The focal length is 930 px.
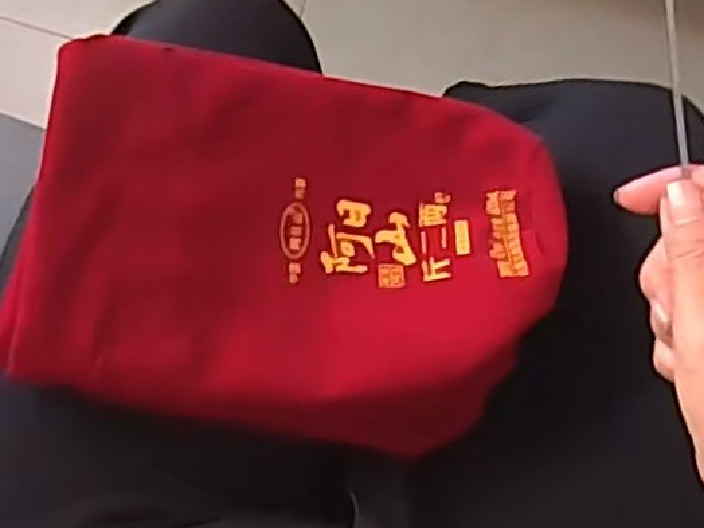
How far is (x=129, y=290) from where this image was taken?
36.7 cm

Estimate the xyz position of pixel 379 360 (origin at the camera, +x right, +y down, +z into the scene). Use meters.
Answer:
(0.011, 0.041, 0.395)

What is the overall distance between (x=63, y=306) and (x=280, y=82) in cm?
14.1

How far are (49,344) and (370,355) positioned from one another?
133 mm

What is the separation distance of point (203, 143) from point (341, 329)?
0.100m

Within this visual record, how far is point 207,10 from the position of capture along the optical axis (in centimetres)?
49.3

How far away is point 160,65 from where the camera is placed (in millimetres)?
390

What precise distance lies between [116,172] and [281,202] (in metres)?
0.075

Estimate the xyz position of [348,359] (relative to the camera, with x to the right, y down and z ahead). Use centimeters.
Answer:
(-0.2, 4.0, 39.4)

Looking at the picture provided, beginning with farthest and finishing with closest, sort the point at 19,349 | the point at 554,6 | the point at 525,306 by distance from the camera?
the point at 554,6, the point at 525,306, the point at 19,349

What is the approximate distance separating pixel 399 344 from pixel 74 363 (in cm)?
13.5

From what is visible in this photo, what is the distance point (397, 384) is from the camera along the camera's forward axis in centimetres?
39.5

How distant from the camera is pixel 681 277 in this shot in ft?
1.122

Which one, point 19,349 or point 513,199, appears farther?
point 513,199

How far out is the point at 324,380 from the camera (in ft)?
1.282

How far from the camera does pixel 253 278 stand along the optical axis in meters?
0.394

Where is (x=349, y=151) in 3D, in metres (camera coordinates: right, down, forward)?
(-0.001, -0.052, 0.424)

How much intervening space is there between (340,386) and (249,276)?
6.0cm

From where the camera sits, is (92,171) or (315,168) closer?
(92,171)

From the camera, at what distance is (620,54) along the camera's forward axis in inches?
36.75

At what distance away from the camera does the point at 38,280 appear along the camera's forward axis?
352 mm

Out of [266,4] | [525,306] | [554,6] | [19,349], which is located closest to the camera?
[19,349]

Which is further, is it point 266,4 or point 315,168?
point 266,4
